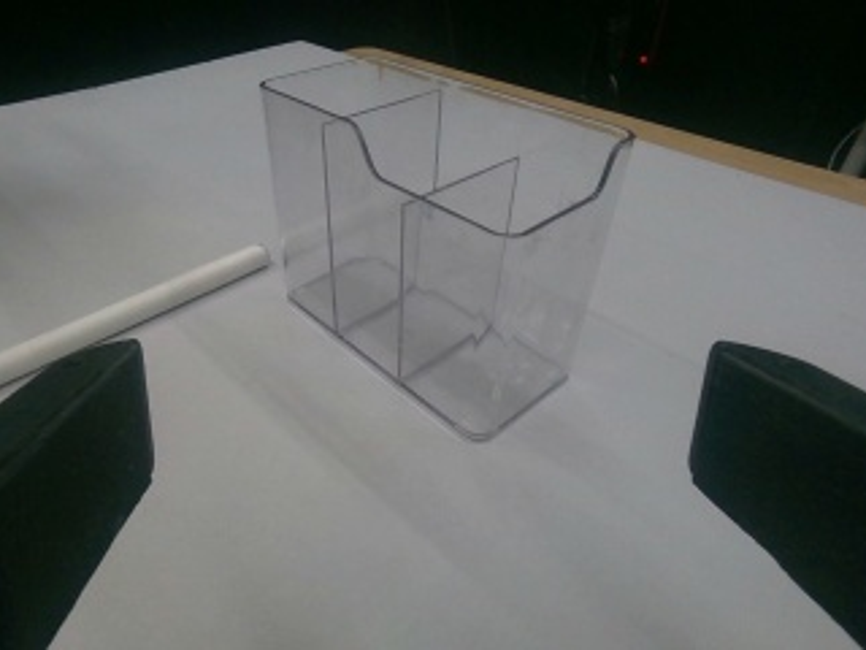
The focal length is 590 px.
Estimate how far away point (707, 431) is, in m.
0.087
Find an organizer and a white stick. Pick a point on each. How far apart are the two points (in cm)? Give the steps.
Organizer: at (385, 142), depth ≈ 23.0 cm
White stick: at (25, 358), depth ≈ 24.1 cm
Gap across the image ≈ 17.0 cm
Depth gap = 24.1 - 23.0 = 1.1 cm
Distance = √(gap across the image² + depth gap²) = √(17.0² + 1.1²) = 17.0 cm
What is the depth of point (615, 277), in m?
0.293
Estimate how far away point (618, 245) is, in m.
0.318
